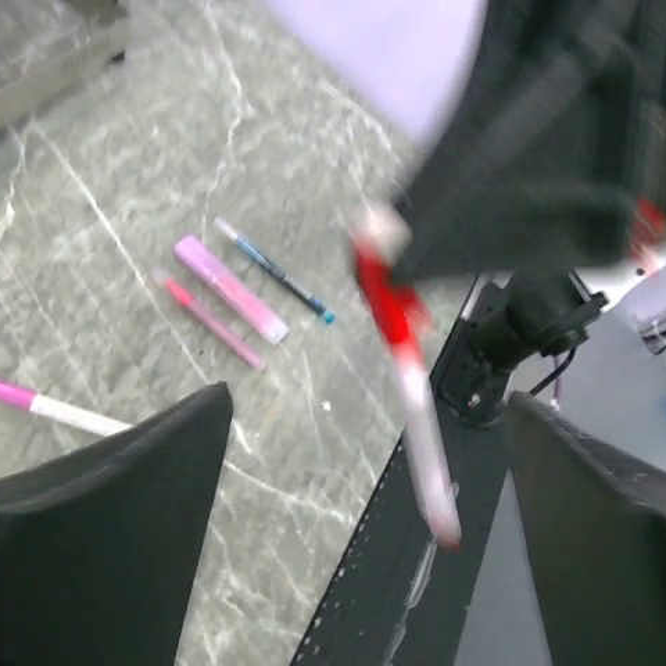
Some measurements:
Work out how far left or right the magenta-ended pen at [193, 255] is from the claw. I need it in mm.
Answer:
Left by 162 millimeters.
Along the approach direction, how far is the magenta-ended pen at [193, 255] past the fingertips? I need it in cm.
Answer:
25.7 centimeters.
